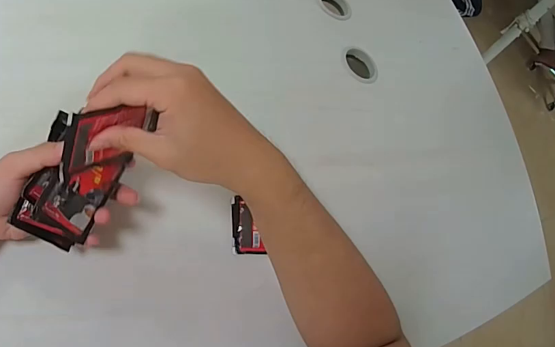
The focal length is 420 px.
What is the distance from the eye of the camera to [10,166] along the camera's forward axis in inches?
11.62

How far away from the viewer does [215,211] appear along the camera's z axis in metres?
0.451

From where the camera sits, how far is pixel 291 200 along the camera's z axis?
0.333 m

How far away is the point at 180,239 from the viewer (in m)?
0.423

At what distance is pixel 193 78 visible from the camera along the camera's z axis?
11.54 inches

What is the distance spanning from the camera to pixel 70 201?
12.33 inches

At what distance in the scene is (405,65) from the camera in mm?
687
